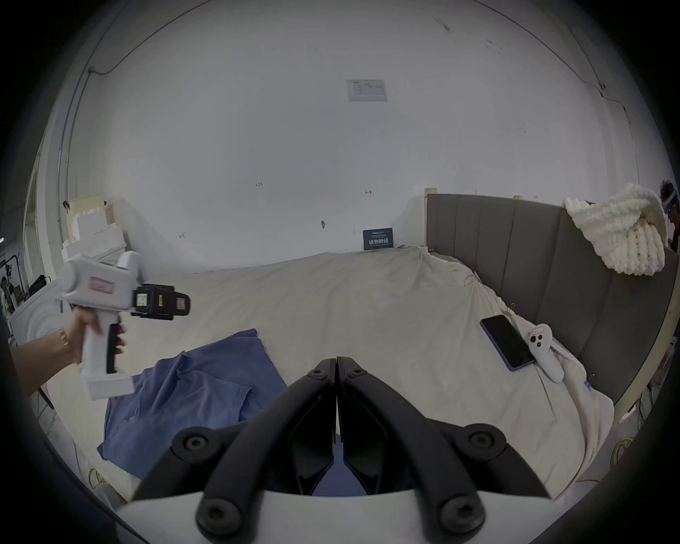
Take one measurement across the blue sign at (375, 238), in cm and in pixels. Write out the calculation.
True size ≈ 17.4 cm
Endpoints: (363, 240), (392, 237)
Apparent size = √((392 − 363)² + (240 − 237)²) = 29 px
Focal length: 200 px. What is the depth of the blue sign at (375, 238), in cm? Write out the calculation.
Distance = focal length × true size ÷ apparent size = 200 × 17.4 ÷ 29 = 120.0 cm
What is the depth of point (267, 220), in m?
1.086
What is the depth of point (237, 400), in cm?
30.1
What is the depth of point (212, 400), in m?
0.291
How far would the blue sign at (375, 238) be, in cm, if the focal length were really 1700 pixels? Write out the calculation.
Distance = focal length × true size ÷ apparent size = 1700 × 17.4 ÷ 29 = 1020.0 cm
